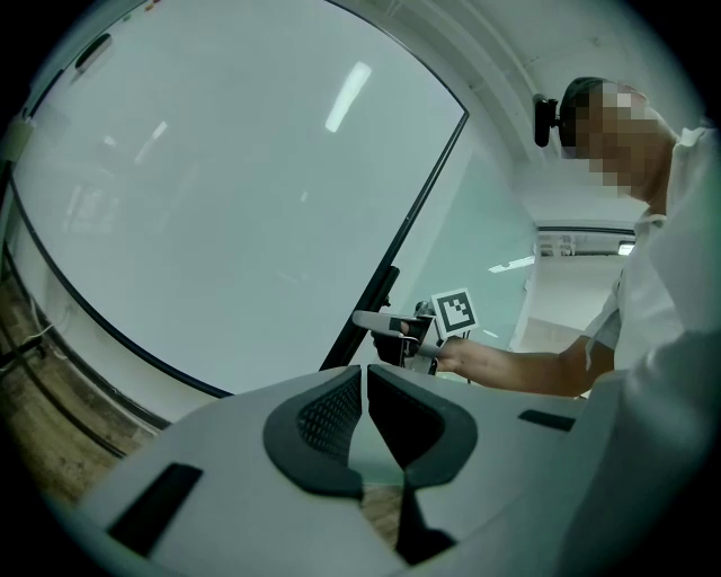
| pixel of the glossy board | (227, 203) |
